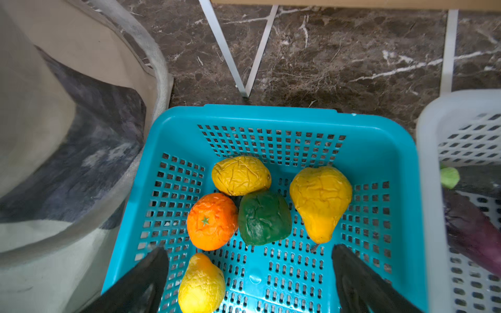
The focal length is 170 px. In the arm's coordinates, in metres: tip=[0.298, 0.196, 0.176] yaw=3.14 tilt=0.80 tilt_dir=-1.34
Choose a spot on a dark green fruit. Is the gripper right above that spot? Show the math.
Dark green fruit: at (265, 220)
Going straight down, the gripper lands at: (270, 234)
Offset right in the picture ~ -0.004 m
Offset up in the picture ~ 0.014 m
Picture right, in the arm's axes = (cos(yaw), sin(yaw)) = (cos(3.14), sin(3.14)) = (-1.000, 0.002)
Picture up, in the arm's axes = (-sin(yaw), cos(yaw)) = (-0.002, -1.000)
Move = offset right * picture right + offset up * picture up = -0.004 * (-1.000, 0.002) + 0.014 * (-0.002, -1.000) = (0.004, -0.014) m
Goal = tip + move = (0.298, 0.196) + (0.004, -0.014) = (0.302, 0.182) m
Distance to move = sqrt(0.004**2 + (-0.014)**2) = 0.015 m
Lined up (within 0.02 m)? 0.015 < 0.02, so yes
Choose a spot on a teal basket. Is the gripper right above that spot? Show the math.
Teal basket: at (279, 277)
Going straight down, the gripper lands at: (270, 234)
Offset right in the picture ~ 0.002 m
Offset up in the picture ~ -0.055 m
Picture right, in the arm's axes = (cos(yaw), sin(yaw)) = (cos(3.14), sin(3.14)) = (-1.000, 0.002)
Picture up, in the arm's axes = (-sin(yaw), cos(yaw)) = (-0.002, -1.000)
Move = offset right * picture right + offset up * picture up = 0.002 * (-1.000, 0.002) + (-0.055) * (-0.002, -1.000) = (-0.002, 0.055) m
Goal = tip + move = (0.298, 0.196) + (-0.002, 0.055) = (0.296, 0.251) m
Distance to move = sqrt((-0.002)**2 + 0.055**2) = 0.055 m
Lined up (within 0.02 m)? 0.055 >= 0.02, so no
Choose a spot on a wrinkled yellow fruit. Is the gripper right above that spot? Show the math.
Wrinkled yellow fruit: at (321, 190)
Going straight down, the gripper lands at: (270, 234)
Offset right in the picture ~ 0.056 m
Offset up in the picture ~ 0.041 m
Picture right, in the arm's axes = (cos(yaw), sin(yaw)) = (cos(3.14), sin(3.14)) = (-1.000, 0.002)
Picture up, in the arm's axes = (-sin(yaw), cos(yaw)) = (-0.002, -1.000)
Move = offset right * picture right + offset up * picture up = 0.056 * (-1.000, 0.002) + 0.041 * (-0.002, -1.000) = (-0.056, -0.041) m
Goal = tip + move = (0.298, 0.196) + (-0.056, -0.041) = (0.242, 0.155) m
Distance to move = sqrt((-0.056)**2 + (-0.041)**2) = 0.069 m
Lined up (within 0.02 m)? 0.069 >= 0.02, so no
